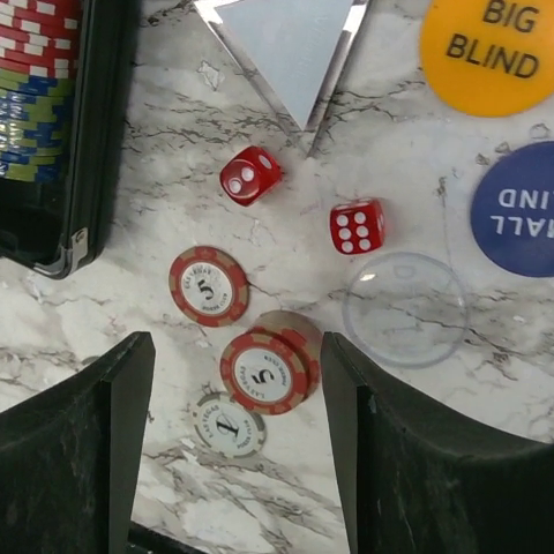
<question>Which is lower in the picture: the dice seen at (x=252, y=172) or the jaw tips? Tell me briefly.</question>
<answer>In the picture, the jaw tips appear lower than the dice seen at (x=252, y=172).</answer>
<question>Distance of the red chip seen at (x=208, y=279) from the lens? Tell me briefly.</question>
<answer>The depth is 23.2 centimetres.</answer>
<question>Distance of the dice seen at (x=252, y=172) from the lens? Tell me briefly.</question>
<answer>The depth is 18.9 centimetres.</answer>
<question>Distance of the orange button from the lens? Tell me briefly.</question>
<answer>The depth is 15.8 centimetres.</answer>
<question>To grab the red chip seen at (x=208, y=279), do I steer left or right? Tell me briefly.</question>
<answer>Left!</answer>
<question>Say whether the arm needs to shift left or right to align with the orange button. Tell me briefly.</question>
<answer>Right, as far as I can tell.</answer>
